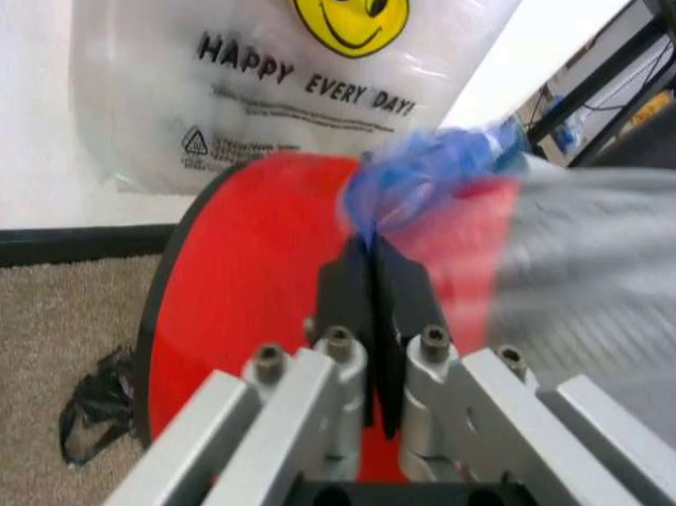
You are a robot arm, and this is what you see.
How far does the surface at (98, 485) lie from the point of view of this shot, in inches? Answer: 14.0
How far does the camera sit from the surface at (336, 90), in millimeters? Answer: 310
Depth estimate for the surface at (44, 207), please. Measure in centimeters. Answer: 33.7
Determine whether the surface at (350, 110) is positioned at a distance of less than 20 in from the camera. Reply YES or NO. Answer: YES
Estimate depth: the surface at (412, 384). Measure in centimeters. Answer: 8.7
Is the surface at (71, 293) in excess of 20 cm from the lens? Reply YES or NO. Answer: YES
